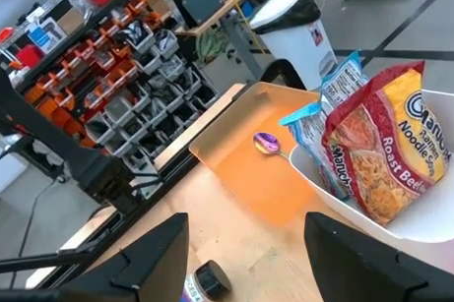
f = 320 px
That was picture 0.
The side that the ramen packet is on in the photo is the right.
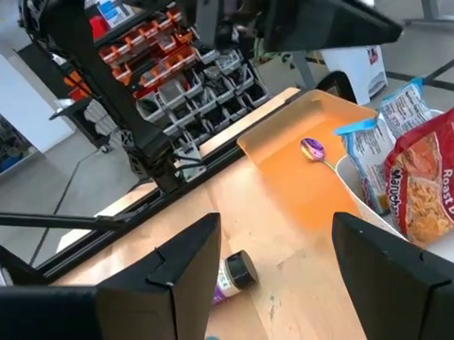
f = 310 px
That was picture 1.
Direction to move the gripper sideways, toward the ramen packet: right.
